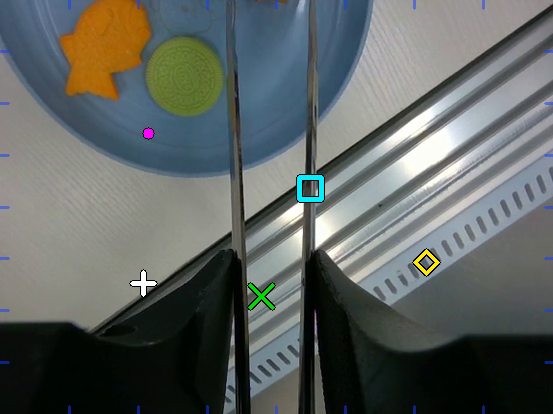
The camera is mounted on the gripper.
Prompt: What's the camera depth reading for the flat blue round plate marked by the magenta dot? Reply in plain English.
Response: Around 231 mm.

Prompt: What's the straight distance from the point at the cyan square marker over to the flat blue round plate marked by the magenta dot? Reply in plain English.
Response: About 113 mm, straight-line.

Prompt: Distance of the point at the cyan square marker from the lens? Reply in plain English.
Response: Maybe 266 mm.

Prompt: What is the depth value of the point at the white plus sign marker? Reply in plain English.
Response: The camera is 278 mm from the point at the white plus sign marker.

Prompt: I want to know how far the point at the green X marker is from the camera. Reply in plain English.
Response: It's about 298 mm away.

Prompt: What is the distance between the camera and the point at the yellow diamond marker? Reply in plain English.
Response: Around 309 mm.

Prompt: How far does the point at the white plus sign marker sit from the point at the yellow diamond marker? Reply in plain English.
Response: The distance is about 225 mm.

